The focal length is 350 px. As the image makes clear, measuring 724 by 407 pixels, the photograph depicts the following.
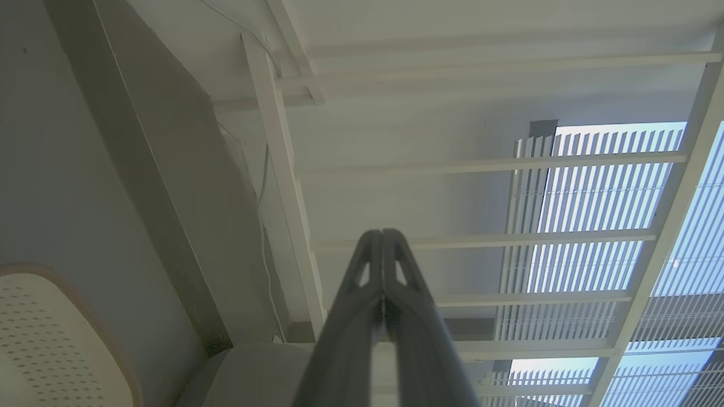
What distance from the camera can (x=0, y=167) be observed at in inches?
17.39

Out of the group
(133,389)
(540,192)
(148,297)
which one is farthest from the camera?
(540,192)

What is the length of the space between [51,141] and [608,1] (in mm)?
884

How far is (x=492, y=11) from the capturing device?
55.3 cm

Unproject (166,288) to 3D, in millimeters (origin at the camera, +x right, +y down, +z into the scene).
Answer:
(-403, 175, 753)

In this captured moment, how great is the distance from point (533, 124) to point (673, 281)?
2.347 feet

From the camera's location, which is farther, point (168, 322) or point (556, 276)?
point (556, 276)

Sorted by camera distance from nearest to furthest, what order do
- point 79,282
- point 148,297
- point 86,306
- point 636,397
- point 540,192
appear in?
point 86,306
point 79,282
point 148,297
point 540,192
point 636,397

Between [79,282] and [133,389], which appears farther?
[79,282]

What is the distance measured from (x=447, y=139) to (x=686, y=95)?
0.562 m

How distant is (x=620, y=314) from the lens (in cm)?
91.0

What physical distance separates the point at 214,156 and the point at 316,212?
0.328m

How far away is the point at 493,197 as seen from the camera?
94.3 cm

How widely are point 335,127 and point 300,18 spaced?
0.326 meters

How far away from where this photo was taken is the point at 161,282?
2.414 feet

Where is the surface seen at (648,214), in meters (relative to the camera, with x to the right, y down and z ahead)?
(0.713, 0.030, 0.813)

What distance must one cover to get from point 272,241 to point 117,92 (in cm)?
61.3

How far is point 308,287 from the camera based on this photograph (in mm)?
938

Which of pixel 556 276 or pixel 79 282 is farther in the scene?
pixel 556 276

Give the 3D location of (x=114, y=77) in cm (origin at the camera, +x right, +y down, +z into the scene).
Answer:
(-38.0, -19.4, 54.5)

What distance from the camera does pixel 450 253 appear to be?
994 millimetres

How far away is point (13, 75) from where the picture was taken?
1.499 feet

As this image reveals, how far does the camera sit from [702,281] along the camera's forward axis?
0.984 metres
